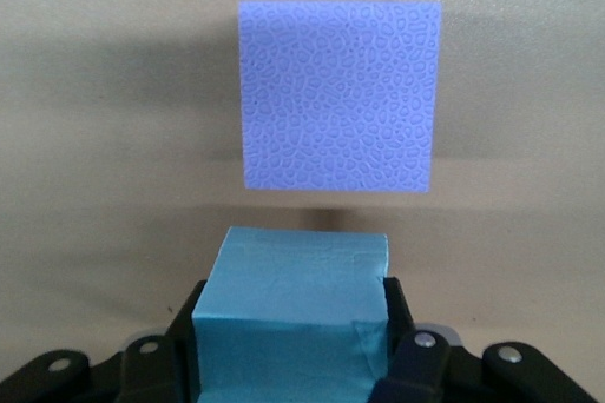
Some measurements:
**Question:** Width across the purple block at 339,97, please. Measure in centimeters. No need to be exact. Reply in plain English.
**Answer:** About 6 cm, judging by the image.

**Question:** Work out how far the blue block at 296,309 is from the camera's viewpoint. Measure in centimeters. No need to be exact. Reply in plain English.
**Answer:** Estimated at 14 cm.

